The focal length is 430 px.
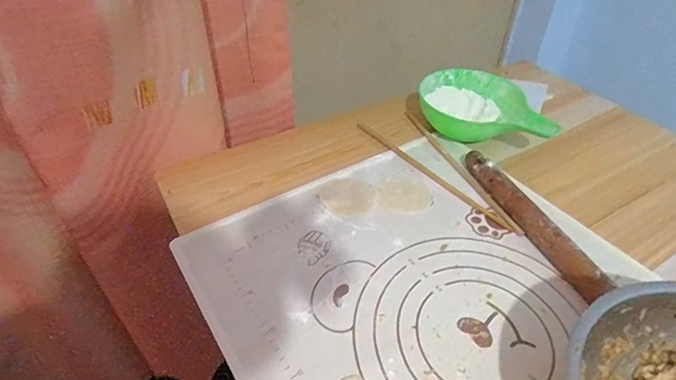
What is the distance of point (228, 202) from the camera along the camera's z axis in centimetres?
50.7

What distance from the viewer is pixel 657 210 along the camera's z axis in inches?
20.07

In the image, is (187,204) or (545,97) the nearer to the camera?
(187,204)

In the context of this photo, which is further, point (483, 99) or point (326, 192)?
point (483, 99)

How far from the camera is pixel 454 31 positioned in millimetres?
1106

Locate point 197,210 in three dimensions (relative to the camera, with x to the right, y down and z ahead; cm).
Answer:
(-16.3, 2.4, 49.7)

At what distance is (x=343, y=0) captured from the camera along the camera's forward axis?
0.88m

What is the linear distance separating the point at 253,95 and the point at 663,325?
56.5 centimetres

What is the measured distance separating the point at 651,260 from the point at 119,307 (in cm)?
67.2

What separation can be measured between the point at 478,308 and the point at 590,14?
98.6 centimetres

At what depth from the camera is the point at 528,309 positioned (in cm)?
40.4

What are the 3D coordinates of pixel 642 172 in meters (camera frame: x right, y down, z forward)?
(0.410, -0.024, 0.566)

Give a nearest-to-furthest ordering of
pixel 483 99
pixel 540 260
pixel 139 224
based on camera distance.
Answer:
pixel 540 260
pixel 139 224
pixel 483 99

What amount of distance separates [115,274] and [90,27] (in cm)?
33.9

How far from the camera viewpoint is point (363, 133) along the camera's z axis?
0.62 metres

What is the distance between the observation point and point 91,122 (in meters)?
0.45

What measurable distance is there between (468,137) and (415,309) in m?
0.27

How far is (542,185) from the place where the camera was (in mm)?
538

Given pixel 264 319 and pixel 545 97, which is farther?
pixel 545 97

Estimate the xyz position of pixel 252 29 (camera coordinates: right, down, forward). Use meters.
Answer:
(-0.117, -0.219, 0.588)

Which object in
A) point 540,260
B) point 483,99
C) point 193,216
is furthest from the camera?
point 483,99

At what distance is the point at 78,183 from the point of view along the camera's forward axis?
1.577 feet

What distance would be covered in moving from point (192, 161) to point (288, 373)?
30.9 cm
